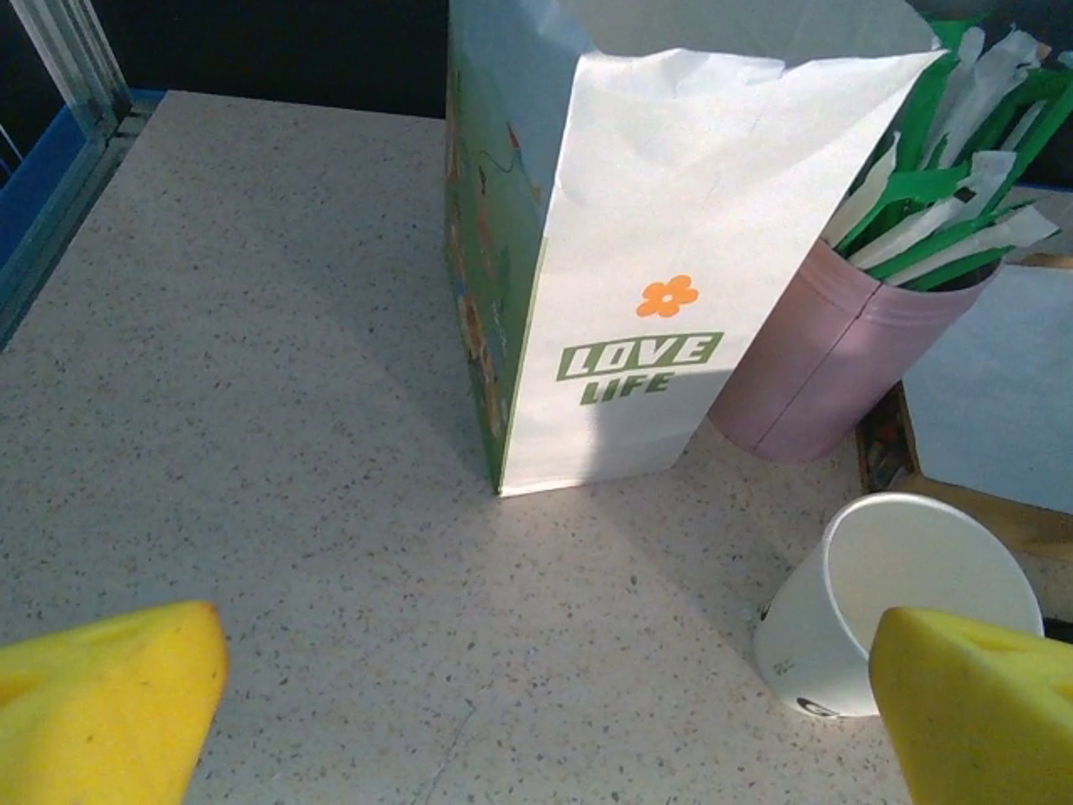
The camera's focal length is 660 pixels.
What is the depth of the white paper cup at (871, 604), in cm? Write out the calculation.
Physical size: about 12.3 cm
Opposite edges: (757, 659), (1000, 542)
Apparent size = sqrt((1000 - 757)^2 + (659 - 542)^2) = 270 px
Depth = focal length * physical size / apparent size = 660 * 12.3 / 270 = 30.1 cm
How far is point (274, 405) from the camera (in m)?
0.399
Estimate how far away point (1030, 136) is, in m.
0.287
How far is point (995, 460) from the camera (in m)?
0.393
